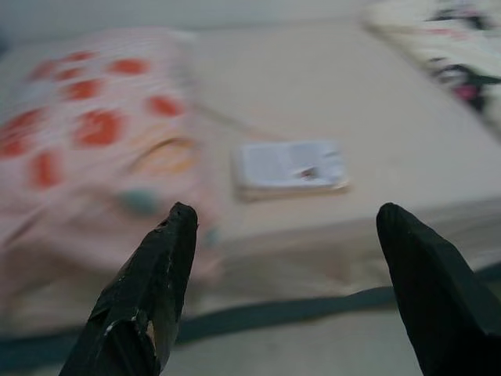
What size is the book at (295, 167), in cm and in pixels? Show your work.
True size ≈ 20.3 cm
Edge pixels: (235, 173), (343, 163)
Size in the image = √((343 - 235)² + (173 - 163)²) = 108 px
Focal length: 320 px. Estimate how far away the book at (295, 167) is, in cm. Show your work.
Distance = focal length × true size / size in the image = 320 × 20.3 / 108 = 60.1 cm
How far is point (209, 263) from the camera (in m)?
0.477
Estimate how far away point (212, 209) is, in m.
0.465
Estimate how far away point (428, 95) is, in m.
0.791
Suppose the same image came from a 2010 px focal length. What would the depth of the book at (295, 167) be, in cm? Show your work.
Distance = focal length × true size / size in the image = 2010 × 20.3 / 108 = 377.8 cm
